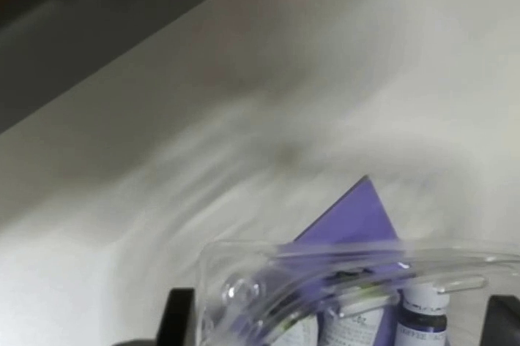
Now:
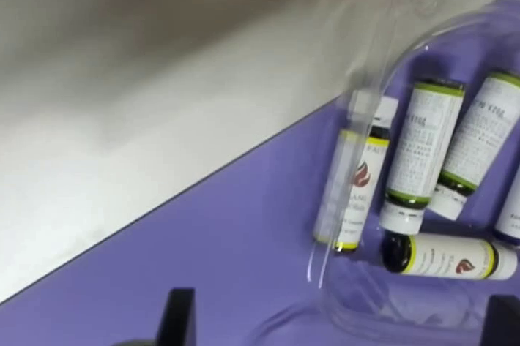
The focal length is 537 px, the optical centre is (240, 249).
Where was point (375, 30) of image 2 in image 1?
[207, 264]
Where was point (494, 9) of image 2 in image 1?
[331, 206]
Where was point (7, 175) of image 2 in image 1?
out of view
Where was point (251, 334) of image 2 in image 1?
out of view
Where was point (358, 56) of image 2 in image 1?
[194, 296]
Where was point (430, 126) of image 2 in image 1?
out of view
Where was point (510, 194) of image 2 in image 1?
out of view
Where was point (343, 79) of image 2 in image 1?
hidden
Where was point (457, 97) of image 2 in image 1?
[312, 322]
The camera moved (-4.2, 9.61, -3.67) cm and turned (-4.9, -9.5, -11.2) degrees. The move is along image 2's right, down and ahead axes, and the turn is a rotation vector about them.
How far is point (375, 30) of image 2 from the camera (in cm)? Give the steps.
Match in image 1: (207, 264)
Lens distortion: small
With the camera's turn undone = (207, 264) rotated by (4.9, 9.5, 11.2) degrees = (298, 220)
Disparity in y = 220 - 30 = 190 px
Pixels from centre = 220 - 249 = -29 px
Depth = (focal length * move down - pixels from centre * move ahead) / disparity = (537 * 9.61 - (-29) * (-3.67)) / 190 = (5160.57 - 106.43) / 190 = 5054.14 / 190 = 26.6 cm
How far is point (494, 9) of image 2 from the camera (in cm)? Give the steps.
Match in image 1: (331, 206)
Lens distortion: small
With the camera's turn undone = (331, 206) rotated by (4.9, 9.5, 11.2) degrees = (439, 185)
Disparity in y = 185 - 9 = 176 px
Pixels from centre = 185 - 249 = -64 px
Depth = (focal length * move down - pixels from centre * move ahead) / disparity = (537 * 9.61 - (-64) * (-3.67)) / 176 = (5160.57 - 234.88) / 176 = 4925.69 / 176 = 28.0 cm
